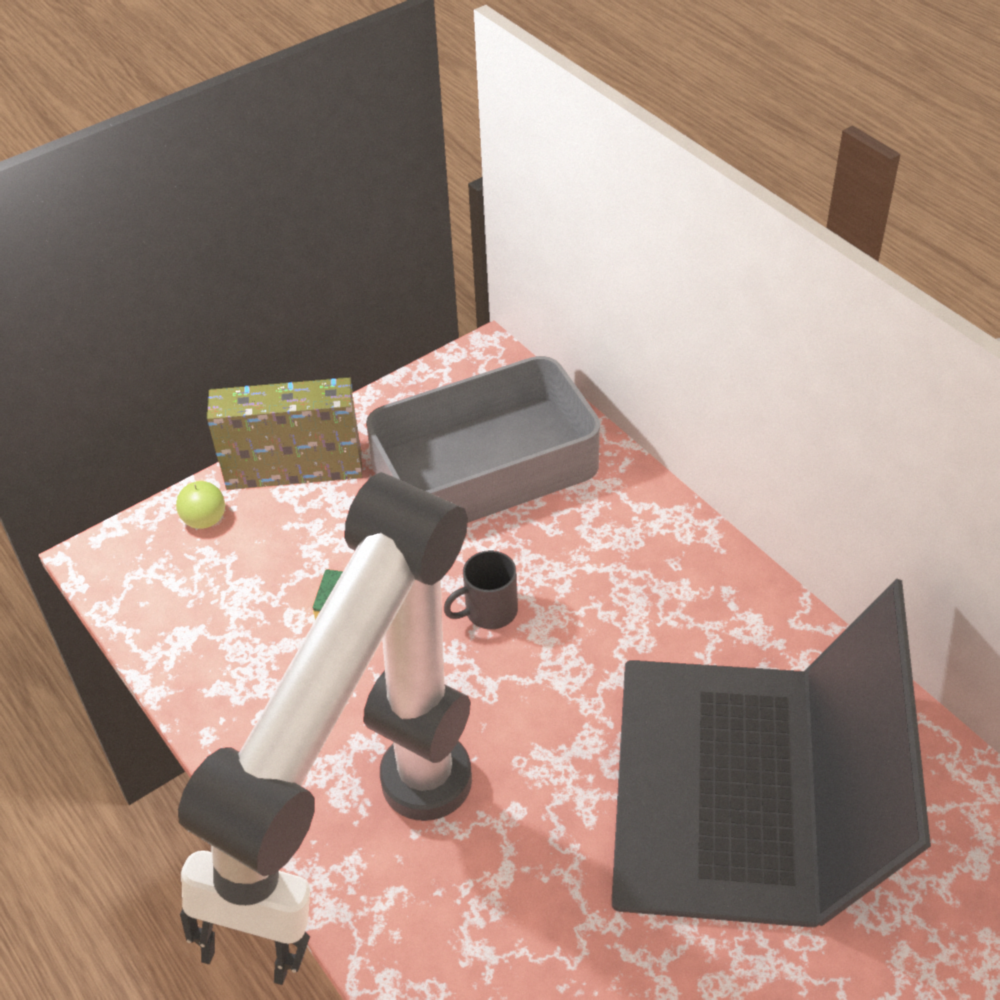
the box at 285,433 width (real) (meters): 0.21
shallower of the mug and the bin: mug
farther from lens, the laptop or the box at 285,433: box
